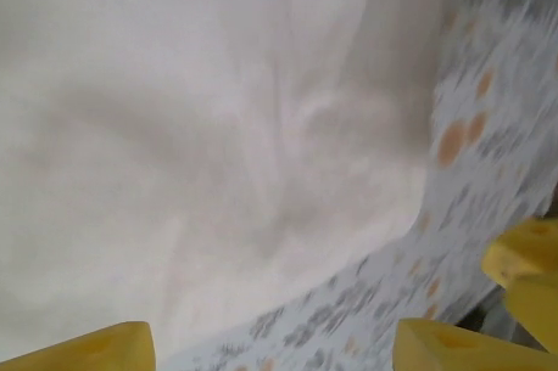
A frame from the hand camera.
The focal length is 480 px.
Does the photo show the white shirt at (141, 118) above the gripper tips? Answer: Yes.
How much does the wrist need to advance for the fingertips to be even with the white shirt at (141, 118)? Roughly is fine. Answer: That'd be 10cm.
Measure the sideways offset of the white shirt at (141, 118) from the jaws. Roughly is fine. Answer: Roughly 5cm left for the white shirt at (141, 118).
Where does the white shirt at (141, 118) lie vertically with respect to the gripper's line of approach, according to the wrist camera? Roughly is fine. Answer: That's 1cm up, gripper frame.
